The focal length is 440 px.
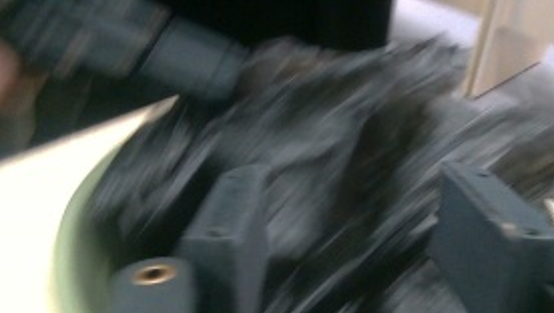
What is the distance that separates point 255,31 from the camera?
152.7 centimetres

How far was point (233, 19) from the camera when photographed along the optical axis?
1.448 m

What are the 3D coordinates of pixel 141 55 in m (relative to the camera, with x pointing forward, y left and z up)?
(0.197, 0.059, 0.044)

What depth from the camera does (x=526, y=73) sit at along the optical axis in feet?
6.312

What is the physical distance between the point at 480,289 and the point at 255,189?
0.049 m

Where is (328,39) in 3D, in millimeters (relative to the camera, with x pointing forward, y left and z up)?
(1692, -202, 456)

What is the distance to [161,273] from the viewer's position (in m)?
0.072

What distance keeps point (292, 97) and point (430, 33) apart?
7.559ft

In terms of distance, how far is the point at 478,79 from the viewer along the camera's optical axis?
173.0 centimetres

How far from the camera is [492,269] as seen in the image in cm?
7.6

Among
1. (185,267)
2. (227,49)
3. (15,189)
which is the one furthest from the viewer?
(15,189)

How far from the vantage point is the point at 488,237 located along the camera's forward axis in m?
0.077

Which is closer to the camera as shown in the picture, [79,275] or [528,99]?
[79,275]

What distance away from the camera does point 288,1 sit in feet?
5.052

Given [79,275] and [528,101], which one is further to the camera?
[528,101]

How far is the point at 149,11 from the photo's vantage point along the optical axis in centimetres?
21.5

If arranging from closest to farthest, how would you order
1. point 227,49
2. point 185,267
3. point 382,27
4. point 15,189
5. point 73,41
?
point 185,267
point 73,41
point 227,49
point 15,189
point 382,27

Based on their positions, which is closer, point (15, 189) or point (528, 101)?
point (15, 189)

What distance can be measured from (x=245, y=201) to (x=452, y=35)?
241.5 centimetres

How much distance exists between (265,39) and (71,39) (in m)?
1.428

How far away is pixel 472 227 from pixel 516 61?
2.069m

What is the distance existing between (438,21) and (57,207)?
2.337 meters

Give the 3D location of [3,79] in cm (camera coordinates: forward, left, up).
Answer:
(17.9, 10.6, 3.0)
